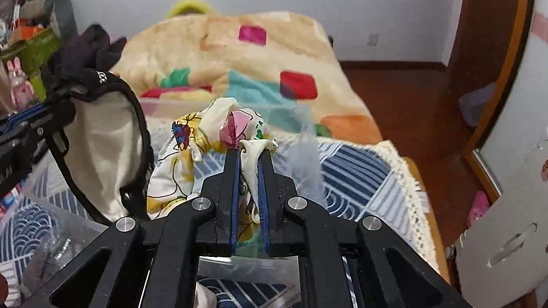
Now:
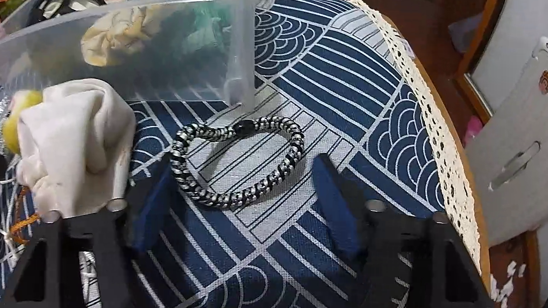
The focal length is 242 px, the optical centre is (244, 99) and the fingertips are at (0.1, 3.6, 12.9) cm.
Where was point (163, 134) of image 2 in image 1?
[238, 307]
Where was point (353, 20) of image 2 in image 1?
[387, 196]
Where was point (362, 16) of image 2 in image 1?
[393, 184]
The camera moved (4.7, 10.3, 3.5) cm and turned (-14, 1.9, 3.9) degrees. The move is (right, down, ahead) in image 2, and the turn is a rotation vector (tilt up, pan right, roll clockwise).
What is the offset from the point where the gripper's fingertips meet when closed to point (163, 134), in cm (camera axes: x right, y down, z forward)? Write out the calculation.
Same point in image 1: (238, 307)
Lens distortion: too large to triangulate
Depth by eye ≈ 13.5 cm
Right of the camera ≈ -4.7 cm
Down from the camera ≈ 2.1 cm
From the fingertips = (right, down, depth) - fingertips = (-4.7, 2.1, 13.5) - (0.1, 3.6, 12.9) = (-4.8, -1.5, 0.6) cm
Between the fingers? maybe
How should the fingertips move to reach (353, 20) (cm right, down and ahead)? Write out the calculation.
Same point in image 1: (387, 196)
Lens distortion: too large to triangulate
Depth by eye ≈ 18.5 cm
Right of the camera ≈ 9.4 cm
Down from the camera ≈ -6.8 cm
From the fingertips = (right, down, depth) - fingertips = (9.4, -6.8, 18.5) - (0.1, 3.6, 12.9) = (9.3, -10.4, 5.6) cm
Between the fingers? no
